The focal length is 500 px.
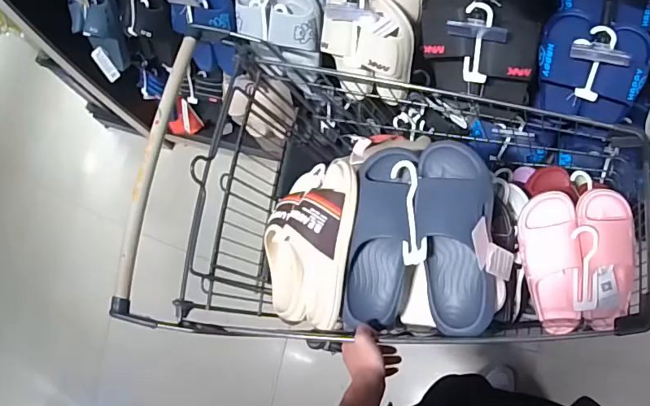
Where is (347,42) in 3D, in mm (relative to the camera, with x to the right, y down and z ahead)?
(32, -291, 890)

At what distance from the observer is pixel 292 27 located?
0.945 m

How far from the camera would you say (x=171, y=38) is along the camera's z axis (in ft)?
3.785

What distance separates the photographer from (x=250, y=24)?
984 mm

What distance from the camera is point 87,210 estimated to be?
2038 millimetres

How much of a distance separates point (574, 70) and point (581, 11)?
105 millimetres

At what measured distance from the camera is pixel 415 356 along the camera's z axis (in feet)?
4.571

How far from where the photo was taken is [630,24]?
69.6cm

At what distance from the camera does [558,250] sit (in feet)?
2.422

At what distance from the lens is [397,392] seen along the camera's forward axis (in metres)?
1.238

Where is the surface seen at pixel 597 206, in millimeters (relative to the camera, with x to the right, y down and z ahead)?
(446, 9, 735)

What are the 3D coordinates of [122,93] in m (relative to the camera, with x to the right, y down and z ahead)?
(-0.740, -0.349, 1.630)

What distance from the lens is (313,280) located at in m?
0.774

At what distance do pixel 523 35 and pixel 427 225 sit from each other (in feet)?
1.245
